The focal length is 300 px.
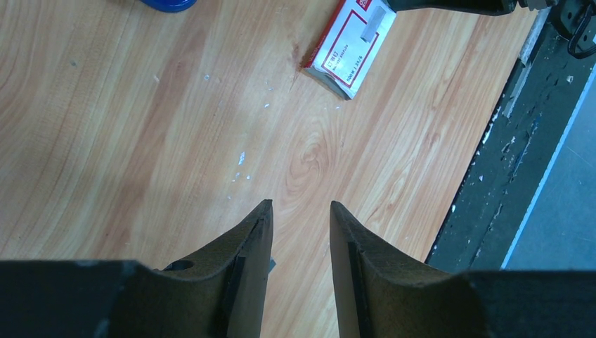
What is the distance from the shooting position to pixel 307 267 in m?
0.24

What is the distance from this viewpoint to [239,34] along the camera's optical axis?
18.2cm

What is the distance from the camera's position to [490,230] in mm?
327

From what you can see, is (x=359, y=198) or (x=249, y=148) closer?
(x=249, y=148)

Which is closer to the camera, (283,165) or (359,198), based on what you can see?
(283,165)

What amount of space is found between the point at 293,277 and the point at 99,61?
0.619 ft

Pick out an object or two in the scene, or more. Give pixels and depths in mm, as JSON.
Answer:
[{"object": "black table rail", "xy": [506, 176], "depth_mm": 320}]

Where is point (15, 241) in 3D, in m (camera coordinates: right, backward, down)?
(-0.151, -0.158, 0.037)

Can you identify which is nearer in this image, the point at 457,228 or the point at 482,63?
the point at 482,63

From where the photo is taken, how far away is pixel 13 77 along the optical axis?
14.4cm

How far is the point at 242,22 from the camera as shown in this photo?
0.18m

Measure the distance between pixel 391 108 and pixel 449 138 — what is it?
0.07m

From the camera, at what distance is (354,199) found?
0.25 metres

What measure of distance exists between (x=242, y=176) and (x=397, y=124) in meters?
0.13

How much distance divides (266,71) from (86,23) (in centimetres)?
9.6

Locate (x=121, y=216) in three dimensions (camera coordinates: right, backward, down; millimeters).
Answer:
(-106, -176, 26)

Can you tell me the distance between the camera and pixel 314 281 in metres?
0.25

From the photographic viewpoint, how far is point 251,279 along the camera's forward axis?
0.08 meters
